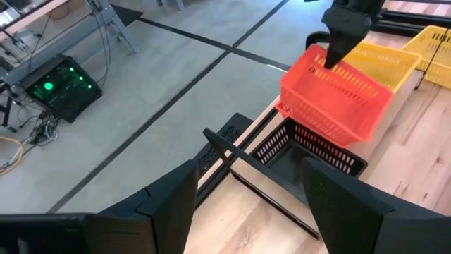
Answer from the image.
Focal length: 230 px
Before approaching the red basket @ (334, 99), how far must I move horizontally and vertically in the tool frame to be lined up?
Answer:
Right 187 mm, down 38 mm.
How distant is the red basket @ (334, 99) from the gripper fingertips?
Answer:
373 mm.
